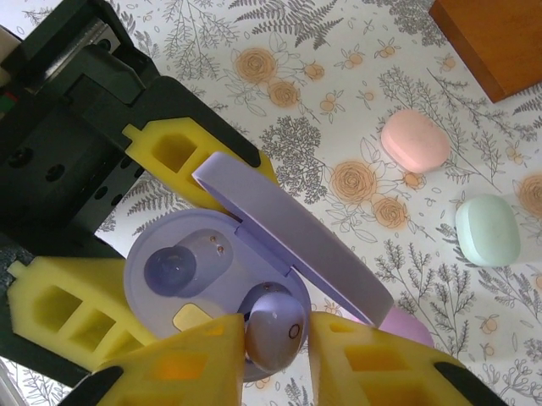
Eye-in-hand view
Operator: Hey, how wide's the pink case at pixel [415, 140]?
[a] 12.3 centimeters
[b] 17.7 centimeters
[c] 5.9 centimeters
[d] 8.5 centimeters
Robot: [c] 5.9 centimeters
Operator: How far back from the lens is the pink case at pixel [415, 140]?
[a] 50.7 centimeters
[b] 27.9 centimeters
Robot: [b] 27.9 centimeters
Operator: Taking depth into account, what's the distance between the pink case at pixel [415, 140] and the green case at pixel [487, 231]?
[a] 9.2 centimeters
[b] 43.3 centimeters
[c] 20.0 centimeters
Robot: [a] 9.2 centimeters
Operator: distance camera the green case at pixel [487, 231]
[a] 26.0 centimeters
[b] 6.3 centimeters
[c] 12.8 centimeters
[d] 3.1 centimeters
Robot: [a] 26.0 centimeters
